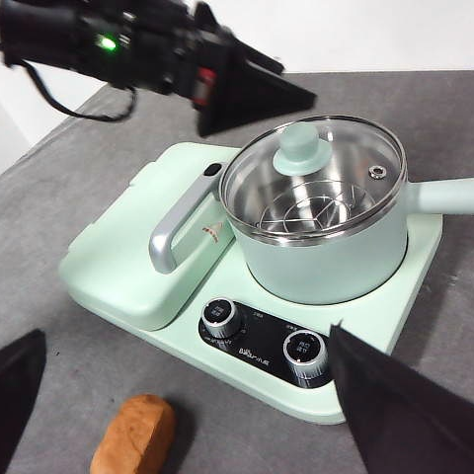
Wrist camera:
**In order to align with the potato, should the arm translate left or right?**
left

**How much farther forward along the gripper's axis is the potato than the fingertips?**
approximately 19.1 cm

